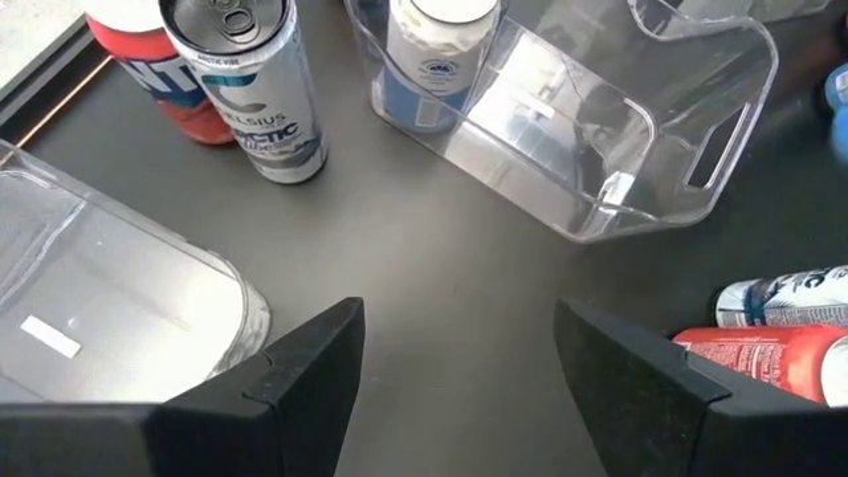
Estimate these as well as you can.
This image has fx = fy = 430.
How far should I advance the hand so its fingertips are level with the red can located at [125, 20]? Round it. The along-axis distance from the fingertips to the red can located at [125, 20] works out to 14 cm.
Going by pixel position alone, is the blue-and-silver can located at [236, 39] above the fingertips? Yes.
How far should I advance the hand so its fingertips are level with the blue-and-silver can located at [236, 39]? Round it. The along-axis distance from the fingertips to the blue-and-silver can located at [236, 39] works out to 11 cm.
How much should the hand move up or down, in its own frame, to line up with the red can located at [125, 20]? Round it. The TCP, moving up or down in gripper coordinates to center on the red can located at [125, 20], needs to go 9 cm up.
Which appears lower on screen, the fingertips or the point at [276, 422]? In the shot, the point at [276, 422] appears lower than the fingertips.
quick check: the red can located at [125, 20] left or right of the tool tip The red can located at [125, 20] lies to the gripper's left.
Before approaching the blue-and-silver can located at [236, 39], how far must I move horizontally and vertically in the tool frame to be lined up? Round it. The in-plane displacement from the gripper axis to the blue-and-silver can located at [236, 39] amounts to 9 cm to the left and 8 cm up.
